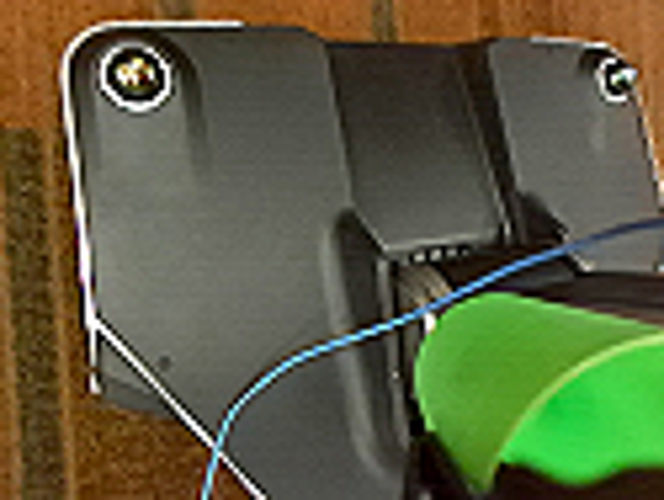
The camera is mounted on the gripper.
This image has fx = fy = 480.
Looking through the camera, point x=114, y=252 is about 38.3 centimeters away.
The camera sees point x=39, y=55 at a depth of 62.3 centimeters.
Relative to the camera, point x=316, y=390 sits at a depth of 39.9 centimeters.
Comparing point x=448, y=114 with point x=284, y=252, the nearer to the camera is point x=284, y=252.
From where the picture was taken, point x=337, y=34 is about 75.5 centimeters away.
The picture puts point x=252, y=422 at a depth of 39.0 centimeters.
